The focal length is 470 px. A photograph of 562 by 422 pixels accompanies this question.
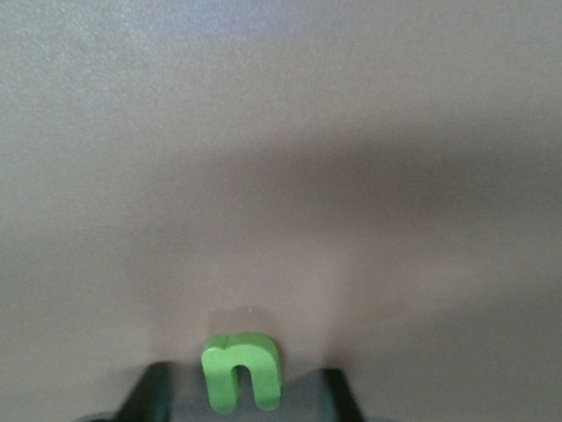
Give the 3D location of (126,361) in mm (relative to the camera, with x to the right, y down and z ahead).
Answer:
(-52, 50, 154)

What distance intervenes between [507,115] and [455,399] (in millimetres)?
91

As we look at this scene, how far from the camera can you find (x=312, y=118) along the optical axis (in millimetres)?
134

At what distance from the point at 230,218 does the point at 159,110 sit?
3.8cm

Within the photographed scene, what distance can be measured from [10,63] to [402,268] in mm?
130

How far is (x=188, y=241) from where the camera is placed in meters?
0.143

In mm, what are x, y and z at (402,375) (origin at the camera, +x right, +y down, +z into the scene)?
(39, 54, 150)

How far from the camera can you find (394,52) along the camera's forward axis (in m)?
0.129

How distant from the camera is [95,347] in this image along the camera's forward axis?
0.153 m

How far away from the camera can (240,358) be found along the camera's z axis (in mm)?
144

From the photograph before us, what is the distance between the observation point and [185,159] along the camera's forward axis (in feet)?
0.453

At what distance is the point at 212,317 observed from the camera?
14.9cm

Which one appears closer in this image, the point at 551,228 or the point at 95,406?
the point at 551,228

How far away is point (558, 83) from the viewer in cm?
12.8

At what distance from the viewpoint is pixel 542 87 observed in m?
0.129

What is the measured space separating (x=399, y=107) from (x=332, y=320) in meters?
0.067

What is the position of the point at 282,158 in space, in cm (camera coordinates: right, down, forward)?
(0.1, -1.5, 13.7)

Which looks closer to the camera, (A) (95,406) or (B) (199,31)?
(B) (199,31)

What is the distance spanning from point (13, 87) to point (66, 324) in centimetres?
7.6

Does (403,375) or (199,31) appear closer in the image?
(199,31)

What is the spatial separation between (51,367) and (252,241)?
83 mm
